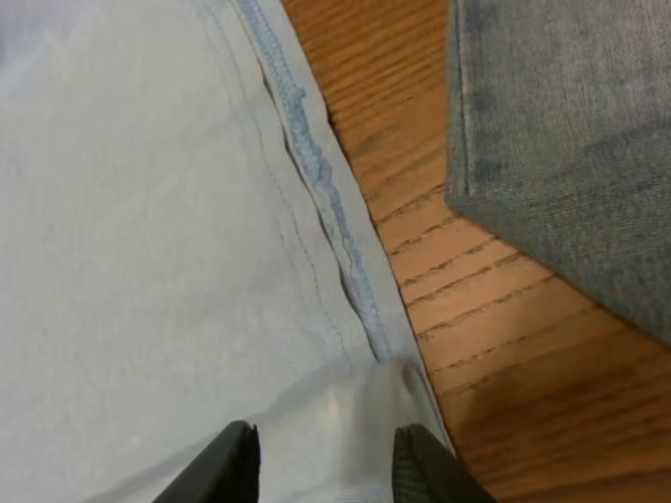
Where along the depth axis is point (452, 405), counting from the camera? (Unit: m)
0.158 metres
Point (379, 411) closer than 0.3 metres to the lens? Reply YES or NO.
YES
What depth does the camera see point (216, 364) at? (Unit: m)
0.187 metres
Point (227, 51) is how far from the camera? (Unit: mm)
203 millimetres
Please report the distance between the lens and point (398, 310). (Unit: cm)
16.8 centimetres
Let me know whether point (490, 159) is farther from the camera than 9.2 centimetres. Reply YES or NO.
YES
